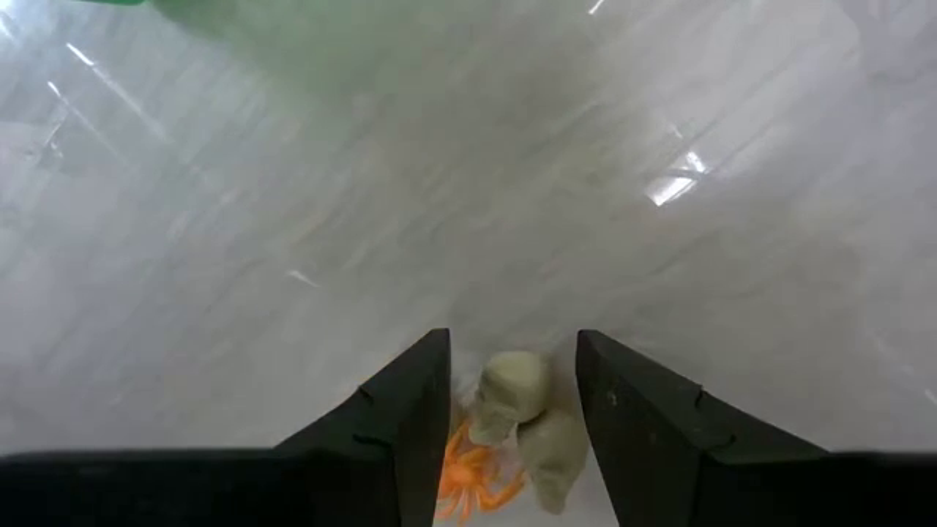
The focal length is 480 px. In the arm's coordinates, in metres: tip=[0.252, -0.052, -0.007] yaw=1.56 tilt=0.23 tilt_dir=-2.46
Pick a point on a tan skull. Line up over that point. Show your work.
Tan skull: at (511, 394)
Going straight down, the gripper lands at: (516, 350)
Offset right in the image ≈ 0.000 m
Offset up in the image ≈ -0.008 m
Image right, in the arm's axes = (cos(yaw), sin(yaw)) = (cos(1.56), sin(1.56)) = (0.011, 1.000)
Image up, in the arm's axes = (-sin(yaw), cos(yaw)) = (-1.000, 0.011)
Move = offset right × image right + offset up × image up = 0.000 × (0.011, 1.000) + (-0.008) × (-1.000, 0.011) = (0.008, 0.000) m
Target = tip + move = (0.252, -0.052) + (0.008, 0.000) = (0.260, -0.052) m
Distance to move = √(0.008² + 0.000²) = 0.008 m
Lined up before the move (within 0.02 m)? 0.008 < 0.02, so yes
